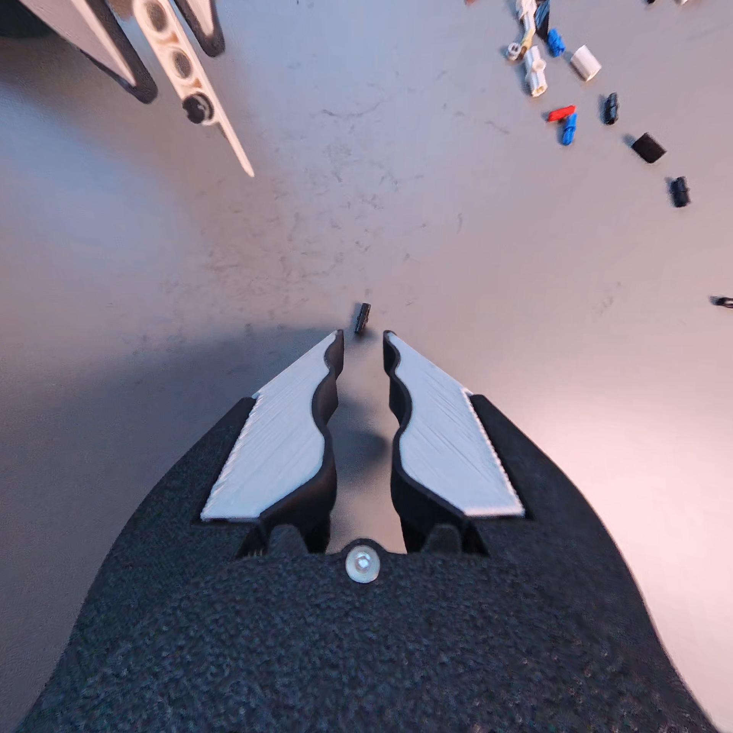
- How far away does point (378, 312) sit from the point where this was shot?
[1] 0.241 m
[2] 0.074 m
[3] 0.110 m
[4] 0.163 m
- 4
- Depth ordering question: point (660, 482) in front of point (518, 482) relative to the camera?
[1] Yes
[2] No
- 2
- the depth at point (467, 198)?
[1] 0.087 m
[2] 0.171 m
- 2
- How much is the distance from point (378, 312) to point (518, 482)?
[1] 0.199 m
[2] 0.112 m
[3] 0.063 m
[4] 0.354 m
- 2
